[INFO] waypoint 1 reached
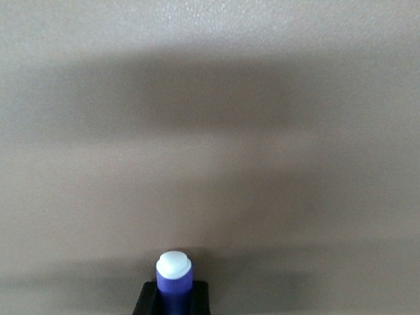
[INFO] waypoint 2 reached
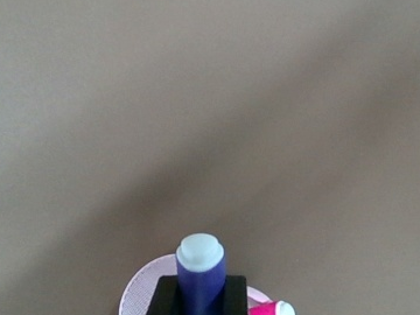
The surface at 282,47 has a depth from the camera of 393 mm.
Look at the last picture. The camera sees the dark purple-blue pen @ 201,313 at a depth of 149 mm.
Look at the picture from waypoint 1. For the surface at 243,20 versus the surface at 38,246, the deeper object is the surface at 38,246.
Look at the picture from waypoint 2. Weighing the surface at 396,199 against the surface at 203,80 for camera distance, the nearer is the surface at 203,80.
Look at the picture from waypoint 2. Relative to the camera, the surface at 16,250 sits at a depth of 318 mm.
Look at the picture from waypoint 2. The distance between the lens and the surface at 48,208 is 325 mm.
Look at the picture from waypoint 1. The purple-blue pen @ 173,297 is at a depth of 137 mm.
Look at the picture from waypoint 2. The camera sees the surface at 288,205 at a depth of 403 mm.
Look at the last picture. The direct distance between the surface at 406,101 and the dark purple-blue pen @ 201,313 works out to 384 mm.
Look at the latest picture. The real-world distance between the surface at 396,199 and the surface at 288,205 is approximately 129 mm.
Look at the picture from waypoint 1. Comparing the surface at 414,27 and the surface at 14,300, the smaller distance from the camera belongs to the surface at 414,27.
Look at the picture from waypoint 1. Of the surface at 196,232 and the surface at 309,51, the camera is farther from the surface at 196,232.
